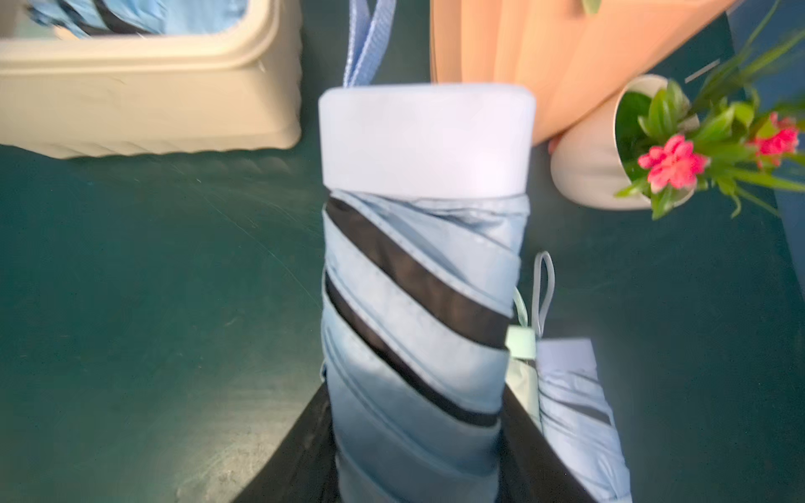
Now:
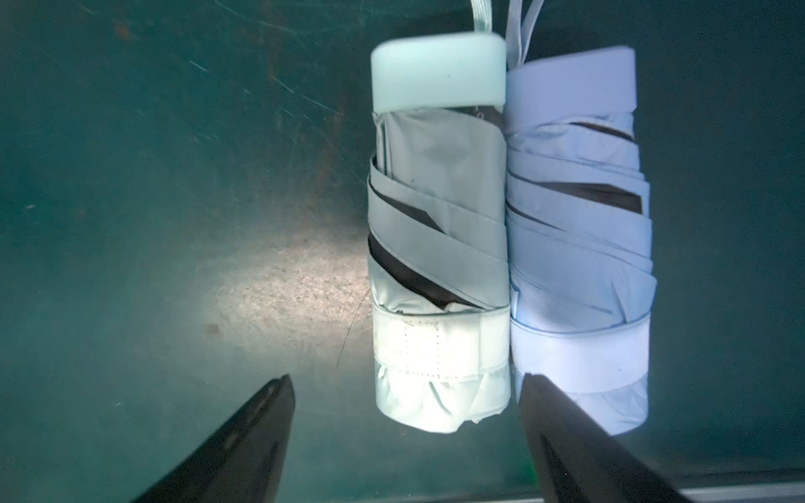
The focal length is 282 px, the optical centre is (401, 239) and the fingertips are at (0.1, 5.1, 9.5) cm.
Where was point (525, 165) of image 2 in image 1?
[548, 390]
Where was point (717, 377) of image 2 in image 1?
out of view
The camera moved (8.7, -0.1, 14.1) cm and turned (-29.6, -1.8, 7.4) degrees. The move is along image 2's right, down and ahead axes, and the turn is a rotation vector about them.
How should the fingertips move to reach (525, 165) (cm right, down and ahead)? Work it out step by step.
In image 1: (548, 390)
Lens distortion: small, but non-square pixels can throw off triangulation
Estimated depth ≈ 11.9 cm
Right of the camera ≈ 5.2 cm
Down from the camera ≈ -2.9 cm
Offset = (right, down, depth) − fingertips = (5.2, -2.9, 11.9) − (0.1, 5.1, 9.5) = (5.1, -8.0, 2.4) cm
Is that point where the fingertips would close? no
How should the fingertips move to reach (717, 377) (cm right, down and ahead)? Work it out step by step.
In image 1: out of view, so can't triangulate
Estimated depth ≈ 17.6 cm
Right of the camera ≈ 19.7 cm
Down from the camera ≈ 8.1 cm
Offset = (right, down, depth) − fingertips = (19.7, 8.1, 17.6) − (0.1, 5.1, 9.5) = (19.6, 3.0, 8.1) cm
Is that point where the fingertips would close? no
